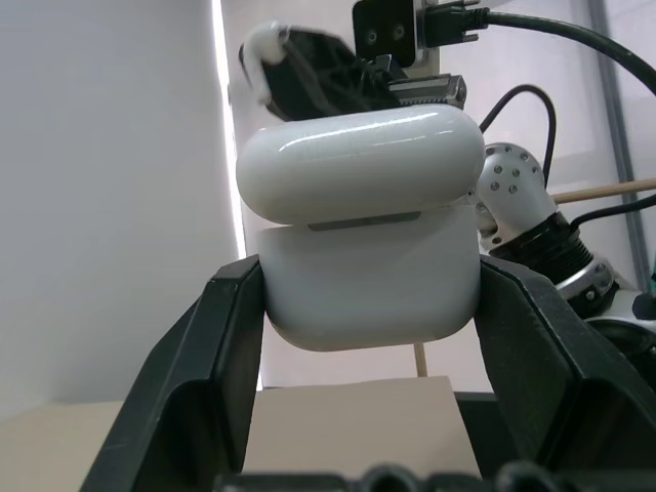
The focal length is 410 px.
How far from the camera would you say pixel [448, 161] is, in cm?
~7.6 cm
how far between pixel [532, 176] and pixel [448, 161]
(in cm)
~23.3 cm
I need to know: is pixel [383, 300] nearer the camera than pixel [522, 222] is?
yes
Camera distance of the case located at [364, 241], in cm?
~8.8 cm
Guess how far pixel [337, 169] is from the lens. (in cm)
~7.7 cm
